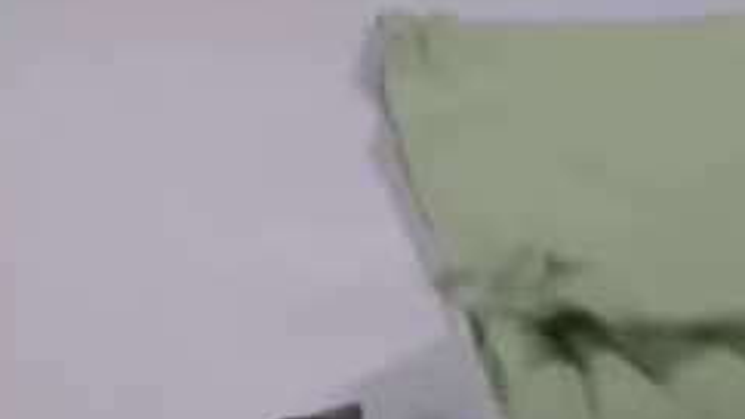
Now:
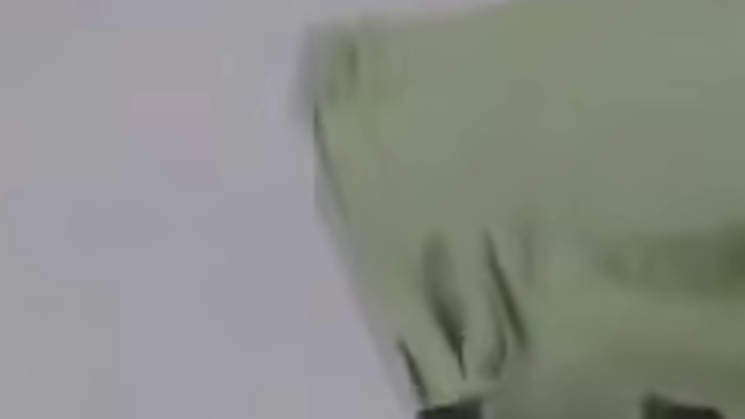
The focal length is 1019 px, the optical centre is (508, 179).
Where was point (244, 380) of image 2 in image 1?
out of view
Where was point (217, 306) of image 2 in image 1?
out of view
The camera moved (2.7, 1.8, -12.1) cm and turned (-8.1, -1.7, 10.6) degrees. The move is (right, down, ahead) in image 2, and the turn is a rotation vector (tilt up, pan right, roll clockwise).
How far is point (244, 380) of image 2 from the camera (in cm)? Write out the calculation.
In image 1: out of view, so can't triangulate
Depth by eye: about 34.3 cm
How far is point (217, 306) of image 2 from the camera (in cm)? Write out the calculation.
In image 1: out of view, so can't triangulate
Depth by eye: about 37.1 cm
